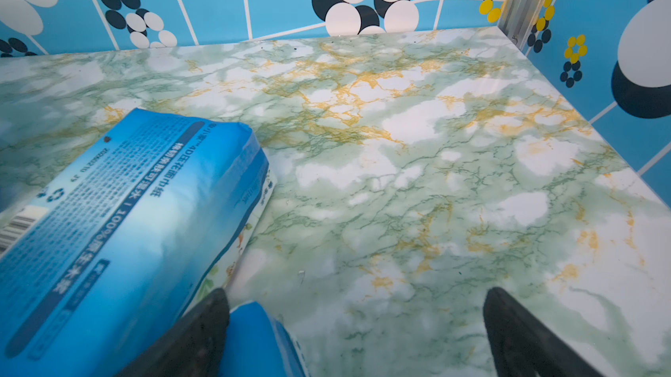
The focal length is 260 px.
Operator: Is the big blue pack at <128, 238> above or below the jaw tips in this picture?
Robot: above
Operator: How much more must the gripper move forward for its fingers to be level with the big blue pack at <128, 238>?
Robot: approx. 25 mm
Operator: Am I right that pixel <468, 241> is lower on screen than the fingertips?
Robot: no
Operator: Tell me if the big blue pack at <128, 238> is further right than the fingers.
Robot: no
